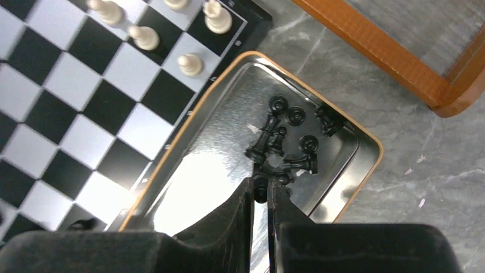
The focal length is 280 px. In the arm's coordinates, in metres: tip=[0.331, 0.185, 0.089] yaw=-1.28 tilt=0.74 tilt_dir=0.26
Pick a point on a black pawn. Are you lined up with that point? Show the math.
Black pawn: at (254, 153)
Going straight down, the gripper lands at: (264, 162)
Gap right in the picture ≈ -0.009 m
Gap up in the picture ≈ 0.008 m
Picture right, in the arm's axes = (cos(yaw), sin(yaw)) = (cos(-1.28), sin(-1.28)) = (0.287, -0.958)
Picture up, in the arm's axes = (-sin(yaw), cos(yaw)) = (0.958, 0.287)
Move = gap right × picture right + gap up × picture up = -0.009 × (0.287, -0.958) + 0.008 × (0.958, 0.287) = (0.005, 0.011) m
New position = tip + move = (0.331, 0.185) + (0.005, 0.011) = (0.336, 0.196) m
Distance to move = √(0.005² + 0.011²) = 0.012 m
Lined up (within 0.02 m)? 0.012 < 0.02, so yes
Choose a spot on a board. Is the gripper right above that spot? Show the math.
Board: at (99, 97)
Going straight down, the gripper lands at: (264, 162)
Gap right in the picture ≈ -0.124 m
Gap up in the picture ≈ 0.052 m
Picture right, in the arm's axes = (cos(yaw), sin(yaw)) = (cos(-1.28), sin(-1.28)) = (0.287, -0.958)
Picture up, in the arm's axes = (-sin(yaw), cos(yaw)) = (0.958, 0.287)
Move = gap right × picture right + gap up × picture up = -0.124 × (0.287, -0.958) + 0.052 × (0.958, 0.287) = (0.014, 0.134) m
New position = tip + move = (0.331, 0.185) + (0.014, 0.134) = (0.345, 0.319) m
Distance to move = √(0.014² + 0.134²) = 0.135 m
Lined up (within 0.02 m)? 0.135 ≥ 0.02, so no
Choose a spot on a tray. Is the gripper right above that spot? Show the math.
Tray: at (204, 167)
Going straight down, the gripper lands at: (264, 162)
Gap right in the picture ≈ -0.051 m
Gap up in the picture ≈ -0.004 m
Picture right, in the arm's axes = (cos(yaw), sin(yaw)) = (cos(-1.28), sin(-1.28)) = (0.287, -0.958)
Picture up, in the arm's axes = (-sin(yaw), cos(yaw)) = (0.958, 0.287)
Move = gap right × picture right + gap up × picture up = -0.051 × (0.287, -0.958) + (-0.004) × (0.958, 0.287) = (-0.018, 0.048) m
New position = tip + move = (0.331, 0.185) + (-0.018, 0.048) = (0.313, 0.233) m
Distance to move = √((-0.018)² + 0.048²) = 0.051 m
Lined up (within 0.02 m)? 0.051 ≥ 0.02, so no
